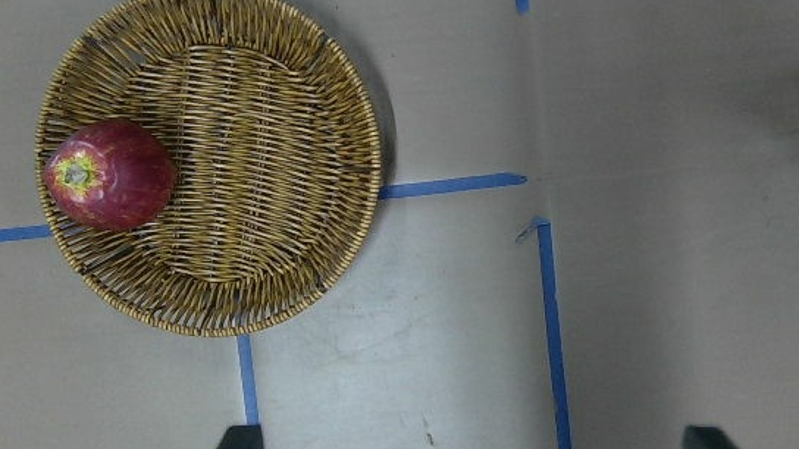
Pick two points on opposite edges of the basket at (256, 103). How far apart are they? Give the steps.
Actual size ~ 25.3 cm
Opposite edges: (41, 111), (374, 206)
Size in the image = sqrt((374 - 41)**2 + (206 - 111)**2) = 346 px
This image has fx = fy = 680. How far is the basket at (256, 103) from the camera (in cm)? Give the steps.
Depth = focal length * actual size / size in the image = 680 * 25.3 / 346 = 49.7 cm
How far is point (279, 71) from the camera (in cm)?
51.0
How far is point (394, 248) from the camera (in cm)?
51.8
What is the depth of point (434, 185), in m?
0.513
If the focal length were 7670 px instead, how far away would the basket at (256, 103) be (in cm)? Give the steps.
Depth = focal length * actual size / size in the image = 7670 * 25.3 / 346 = 560.8 cm
